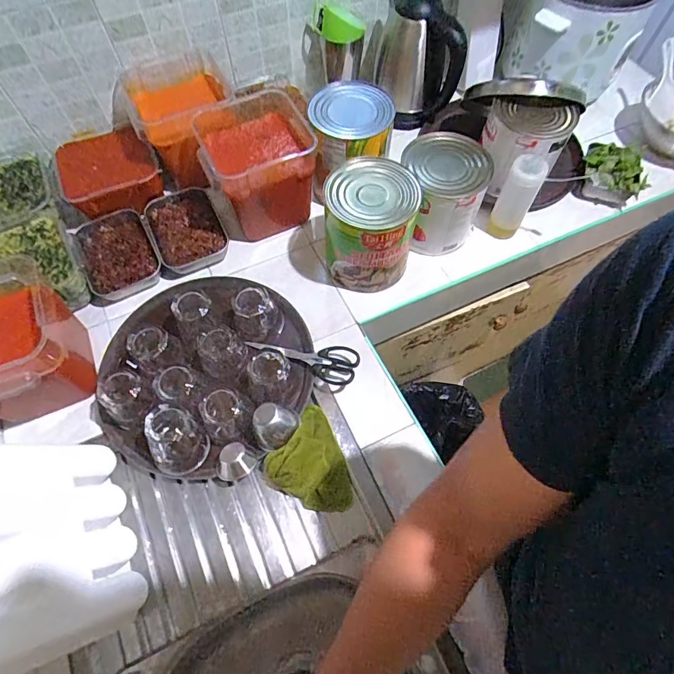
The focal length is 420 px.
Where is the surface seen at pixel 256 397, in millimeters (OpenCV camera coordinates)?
(-132, 100, 701)

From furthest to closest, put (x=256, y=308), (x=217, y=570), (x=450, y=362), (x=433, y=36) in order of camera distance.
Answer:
(x=450, y=362)
(x=433, y=36)
(x=256, y=308)
(x=217, y=570)

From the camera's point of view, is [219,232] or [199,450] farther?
[219,232]

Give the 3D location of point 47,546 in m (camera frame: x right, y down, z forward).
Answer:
(-0.330, 0.239, 0.484)

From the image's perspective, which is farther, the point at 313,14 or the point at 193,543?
the point at 313,14

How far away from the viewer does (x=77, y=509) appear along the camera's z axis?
1.759 feet

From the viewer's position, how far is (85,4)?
0.682 m

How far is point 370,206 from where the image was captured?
65.6 centimetres

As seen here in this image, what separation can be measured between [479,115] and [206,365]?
2.541ft

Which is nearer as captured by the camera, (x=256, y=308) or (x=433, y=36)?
(x=256, y=308)

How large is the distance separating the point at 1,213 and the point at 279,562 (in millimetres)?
773

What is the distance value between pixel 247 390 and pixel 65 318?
30.5cm

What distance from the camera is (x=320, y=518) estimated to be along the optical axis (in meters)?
0.619

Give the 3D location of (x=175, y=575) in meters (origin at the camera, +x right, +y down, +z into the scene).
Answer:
(-0.226, 0.335, 0.595)

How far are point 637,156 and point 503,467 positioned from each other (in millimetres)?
842

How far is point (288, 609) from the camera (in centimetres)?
63.6

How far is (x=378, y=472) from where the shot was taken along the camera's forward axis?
2.096ft

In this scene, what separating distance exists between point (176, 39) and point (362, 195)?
480 mm

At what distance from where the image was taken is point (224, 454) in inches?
24.19

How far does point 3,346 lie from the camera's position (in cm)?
61.9

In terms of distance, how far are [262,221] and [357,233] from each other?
0.876ft

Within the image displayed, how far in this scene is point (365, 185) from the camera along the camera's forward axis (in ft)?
2.224

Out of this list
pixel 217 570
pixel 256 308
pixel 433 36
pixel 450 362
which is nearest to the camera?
pixel 217 570
